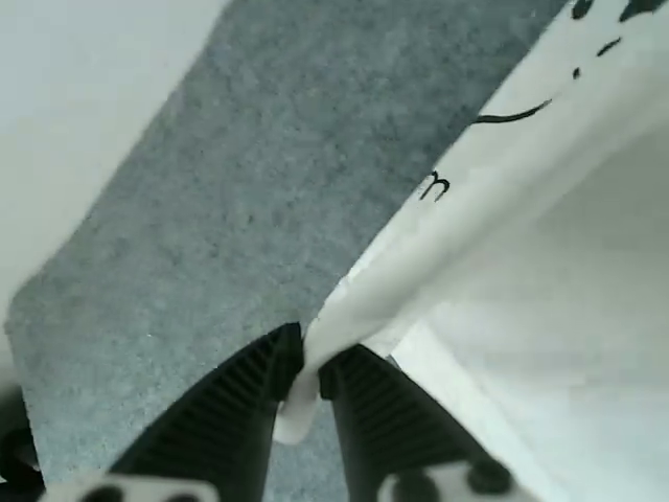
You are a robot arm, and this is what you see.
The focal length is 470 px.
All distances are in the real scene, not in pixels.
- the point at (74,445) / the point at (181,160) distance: 9.9 inches
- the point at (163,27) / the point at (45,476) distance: 15.1 inches
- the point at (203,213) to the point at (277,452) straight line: 6.0 inches
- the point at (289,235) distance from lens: 10.3 inches
